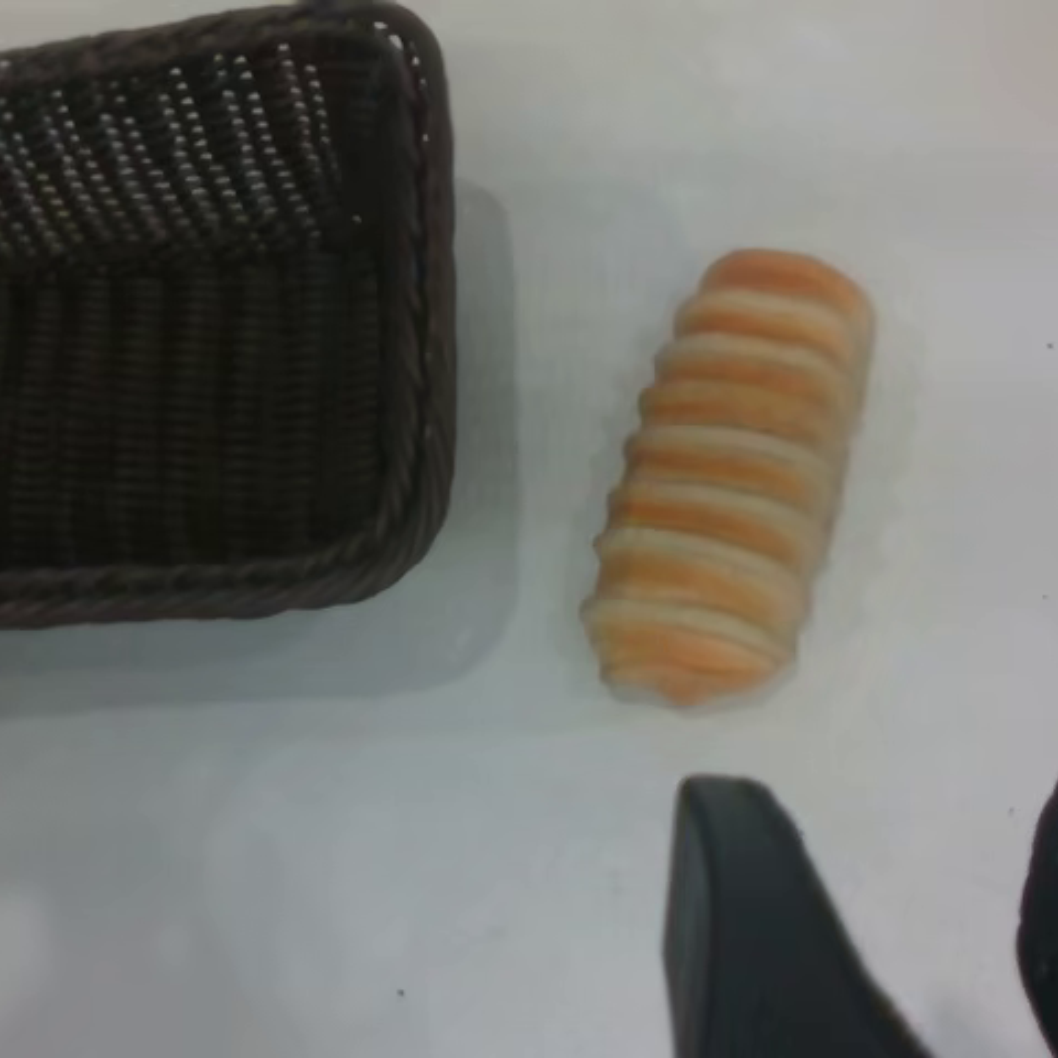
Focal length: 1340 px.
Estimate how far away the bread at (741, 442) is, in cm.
41.4
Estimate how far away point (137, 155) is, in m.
0.46
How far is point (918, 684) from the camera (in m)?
0.39
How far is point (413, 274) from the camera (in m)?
0.38
